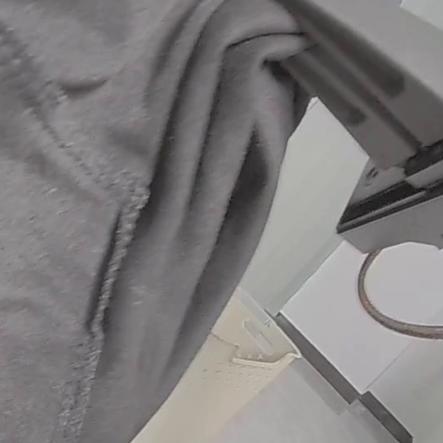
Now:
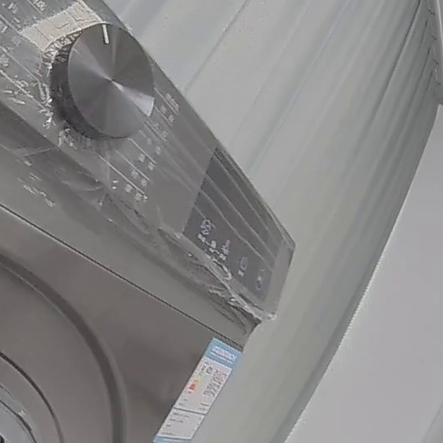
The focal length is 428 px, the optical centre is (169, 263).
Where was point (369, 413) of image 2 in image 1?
[395, 269]
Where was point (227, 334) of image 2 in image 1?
hidden
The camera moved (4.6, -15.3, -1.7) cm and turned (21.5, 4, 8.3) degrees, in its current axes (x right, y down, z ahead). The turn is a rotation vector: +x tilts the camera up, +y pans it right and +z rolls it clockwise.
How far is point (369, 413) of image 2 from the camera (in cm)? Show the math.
Match in image 1: (395, 269)
Lens distortion: too large to triangulate
Estimated depth ≈ 226.2 cm
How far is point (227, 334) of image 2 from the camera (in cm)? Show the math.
Match in image 1: hidden, so can't triangulate
Estimated depth ≈ 39.9 cm
